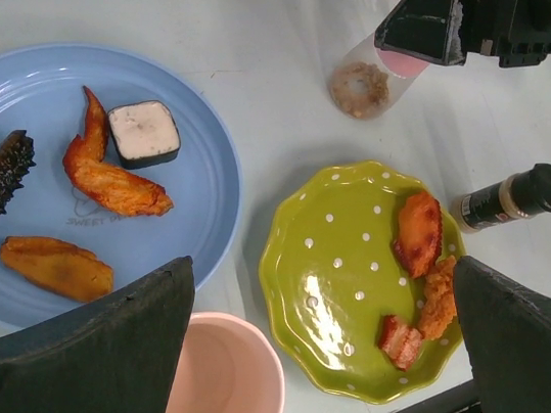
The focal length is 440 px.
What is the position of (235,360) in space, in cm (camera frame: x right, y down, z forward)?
(-2.7, 10.7, 31.0)

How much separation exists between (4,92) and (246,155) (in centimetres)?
16.9

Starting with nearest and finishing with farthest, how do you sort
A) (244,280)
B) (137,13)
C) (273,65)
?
1. (244,280)
2. (137,13)
3. (273,65)

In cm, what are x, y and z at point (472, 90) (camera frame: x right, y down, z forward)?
(22.0, -12.9, 46.6)

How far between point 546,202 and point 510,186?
0.033 metres

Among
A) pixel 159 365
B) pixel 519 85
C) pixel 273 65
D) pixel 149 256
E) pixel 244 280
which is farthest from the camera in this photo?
pixel 519 85

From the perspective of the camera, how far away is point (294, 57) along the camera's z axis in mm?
405

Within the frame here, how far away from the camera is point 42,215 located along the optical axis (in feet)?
1.014

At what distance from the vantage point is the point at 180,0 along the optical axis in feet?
1.256

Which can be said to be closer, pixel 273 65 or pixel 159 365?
pixel 159 365

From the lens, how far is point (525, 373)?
3.45 inches

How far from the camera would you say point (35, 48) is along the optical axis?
1.027ft

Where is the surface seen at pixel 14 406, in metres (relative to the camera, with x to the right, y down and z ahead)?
(-0.038, 0.029, 0.068)

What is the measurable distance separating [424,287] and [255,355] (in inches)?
6.75

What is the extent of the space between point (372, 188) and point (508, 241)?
0.562 ft

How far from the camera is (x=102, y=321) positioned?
0.308ft

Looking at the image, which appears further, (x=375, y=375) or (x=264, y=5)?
(x=264, y=5)

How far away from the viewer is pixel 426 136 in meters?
0.432

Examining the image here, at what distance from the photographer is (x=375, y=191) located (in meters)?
0.387

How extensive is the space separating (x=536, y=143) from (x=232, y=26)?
0.361 meters

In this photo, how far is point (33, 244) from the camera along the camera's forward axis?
29.3 cm

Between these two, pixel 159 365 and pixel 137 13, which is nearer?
pixel 159 365

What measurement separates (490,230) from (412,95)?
160 mm
